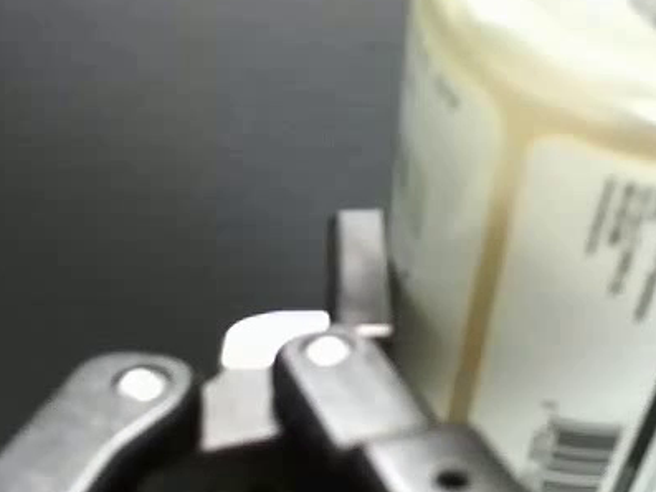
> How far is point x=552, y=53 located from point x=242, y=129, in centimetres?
~28.2 centimetres.
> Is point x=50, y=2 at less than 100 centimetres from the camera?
Yes.
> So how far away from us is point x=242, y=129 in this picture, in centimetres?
~38.2 centimetres.
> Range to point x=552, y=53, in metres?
~0.105 metres.
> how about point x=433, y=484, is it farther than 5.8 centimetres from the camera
Yes.
